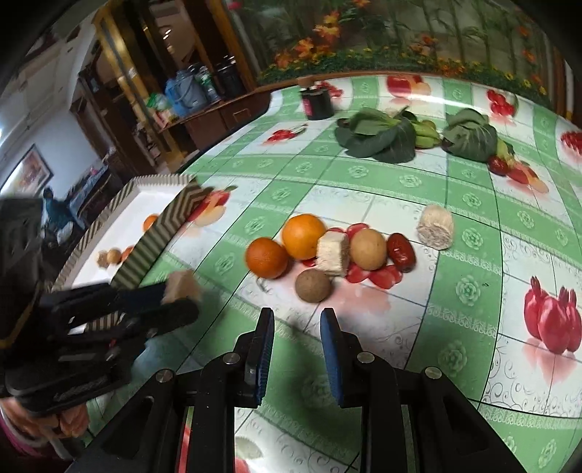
<question>Please report the distance between the lens and the red date at pixel (400,252). Reply in plain English.</question>
<answer>About 13.4 cm.</answer>
<question>Please report the distance between the lens and the pale cut block at pixel (333,252). Reply in plain English.</question>
<answer>About 14.0 cm.</answer>
<question>Please report the distance between the lens and the small brown round fruit at pixel (312,286). Reply in plain English.</question>
<answer>About 13.8 cm.</answer>
<question>Please report the distance between the lens and the tan round fruit at pixel (367,249). Reply in plain English.</question>
<answer>About 13.7 cm.</answer>
<question>Please report the distance between the lens and pixel (413,352). Reply in plain English.</question>
<answer>About 11.0 cm.</answer>
<question>Please report the distance between the lens and pixel (425,166). Reply in plain English.</question>
<answer>About 20.4 cm.</answer>
<question>Can you see whether pixel (174,303) or pixel (227,214) is farther from the camera? Reply in plain English.</question>
<answer>It would be pixel (227,214).</answer>
<question>distance camera pixel (406,350)
Reply in plain English.</question>
<answer>It's 11.2 cm away.</answer>
